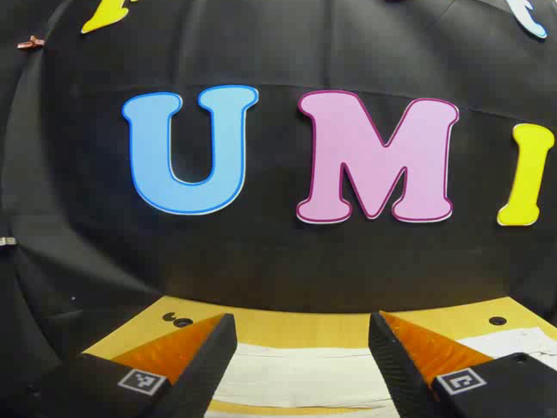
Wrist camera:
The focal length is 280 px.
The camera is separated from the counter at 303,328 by 0.618 meters.
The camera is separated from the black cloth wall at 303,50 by 0.494 meters.
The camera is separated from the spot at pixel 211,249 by 0.621 meters.
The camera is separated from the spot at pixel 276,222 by 0.566 meters.
